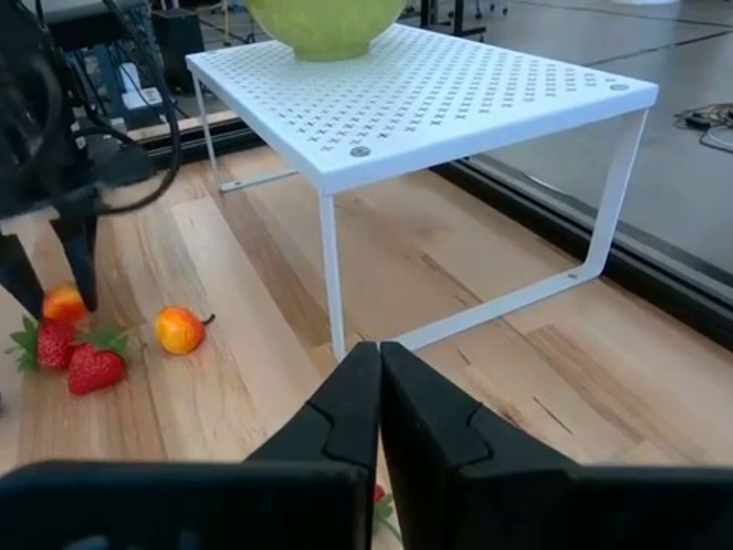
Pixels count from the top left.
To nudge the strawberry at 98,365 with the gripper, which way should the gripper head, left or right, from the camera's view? Left
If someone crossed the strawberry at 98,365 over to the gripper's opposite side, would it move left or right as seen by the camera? Right
